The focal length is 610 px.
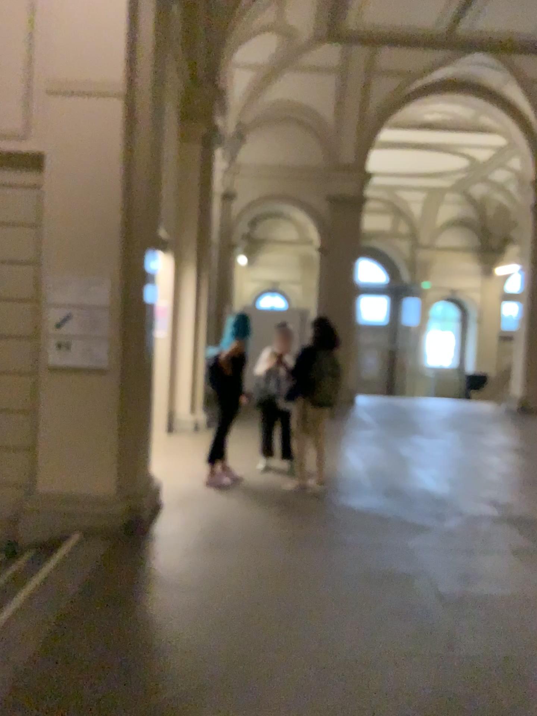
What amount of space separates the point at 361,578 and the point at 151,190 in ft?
10.4

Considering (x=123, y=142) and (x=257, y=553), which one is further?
(x=123, y=142)

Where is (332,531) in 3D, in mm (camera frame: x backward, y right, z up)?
(-4570, 471, -1309)

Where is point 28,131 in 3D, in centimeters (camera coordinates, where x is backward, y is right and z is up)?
(-438, -173, 160)

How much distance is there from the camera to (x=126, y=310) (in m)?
4.47

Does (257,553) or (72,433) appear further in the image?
(72,433)

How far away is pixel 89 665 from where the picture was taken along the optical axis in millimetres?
2695

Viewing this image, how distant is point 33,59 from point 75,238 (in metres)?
1.28

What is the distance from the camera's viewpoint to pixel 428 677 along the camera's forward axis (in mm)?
2742

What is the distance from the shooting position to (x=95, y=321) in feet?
14.3

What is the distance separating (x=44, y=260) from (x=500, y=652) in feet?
12.2

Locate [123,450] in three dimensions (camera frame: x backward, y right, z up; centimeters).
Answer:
(-460, -110, -71)

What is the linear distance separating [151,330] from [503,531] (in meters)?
3.11

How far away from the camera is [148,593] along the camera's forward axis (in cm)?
343

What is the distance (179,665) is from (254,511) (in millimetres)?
2234

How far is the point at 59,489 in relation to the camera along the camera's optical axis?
14.5 feet

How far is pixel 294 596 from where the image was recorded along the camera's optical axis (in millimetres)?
3490

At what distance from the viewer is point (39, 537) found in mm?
4352

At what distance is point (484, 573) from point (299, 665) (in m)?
1.69

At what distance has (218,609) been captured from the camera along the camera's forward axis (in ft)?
10.7
